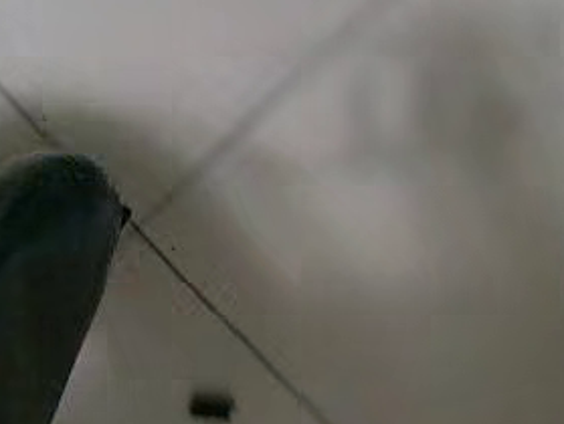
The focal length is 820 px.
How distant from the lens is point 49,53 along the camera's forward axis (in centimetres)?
59.0

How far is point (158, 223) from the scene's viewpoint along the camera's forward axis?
619mm

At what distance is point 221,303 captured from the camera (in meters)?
0.636

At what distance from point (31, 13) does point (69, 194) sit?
539 mm

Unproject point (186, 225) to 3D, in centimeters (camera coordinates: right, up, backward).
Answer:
(-7.2, -0.9, -62.4)

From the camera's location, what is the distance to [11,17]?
1.912ft

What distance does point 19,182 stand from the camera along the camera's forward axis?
0.087 meters

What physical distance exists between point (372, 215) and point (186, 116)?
6.65 inches

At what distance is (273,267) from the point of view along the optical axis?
642mm

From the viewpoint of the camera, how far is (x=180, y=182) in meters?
0.620

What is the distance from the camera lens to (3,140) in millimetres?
586

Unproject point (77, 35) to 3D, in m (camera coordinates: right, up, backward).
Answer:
(-0.151, 0.131, -0.595)

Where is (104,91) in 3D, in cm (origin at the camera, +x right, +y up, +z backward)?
(-13.2, 8.9, -60.0)

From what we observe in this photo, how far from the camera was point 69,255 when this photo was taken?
0.288 feet
